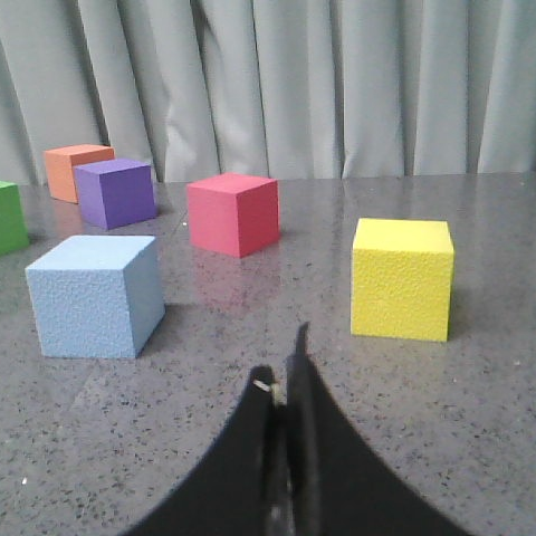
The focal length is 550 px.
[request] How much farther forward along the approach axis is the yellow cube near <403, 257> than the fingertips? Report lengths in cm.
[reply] approximately 21.1 cm
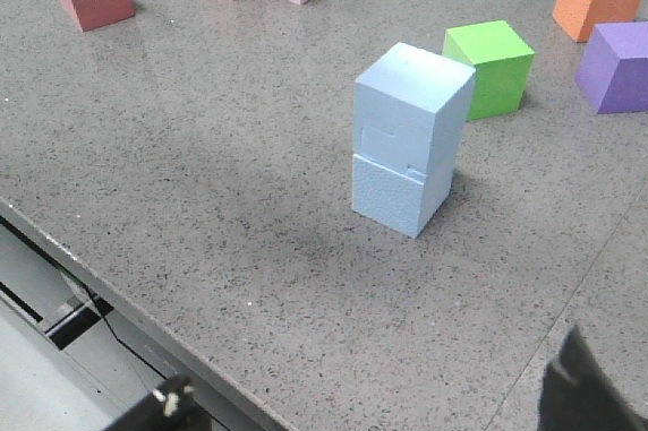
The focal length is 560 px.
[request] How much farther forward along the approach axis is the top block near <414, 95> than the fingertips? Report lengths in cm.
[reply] approximately 27.2 cm
